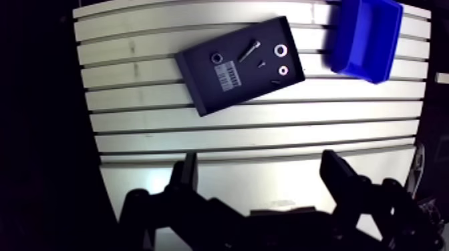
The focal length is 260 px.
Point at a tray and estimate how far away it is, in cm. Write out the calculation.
Position in the image: (206, 97)
Edges: (229, 33), (252, 98)
Span in pixels = sqrt((252 - 229)^2 + (98 - 33)^2) = 69 px
Actual span ≈ 12.9 cm
Distance = focal length * actual span / span in pixels = 260 * 12.9 / 69 = 48.6 cm
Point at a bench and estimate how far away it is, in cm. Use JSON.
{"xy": [234, 133], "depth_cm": 52.3}
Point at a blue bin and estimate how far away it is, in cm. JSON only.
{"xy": [347, 47], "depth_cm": 39.4}
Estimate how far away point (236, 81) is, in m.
0.474
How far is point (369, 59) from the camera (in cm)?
44.9
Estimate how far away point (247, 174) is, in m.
0.549
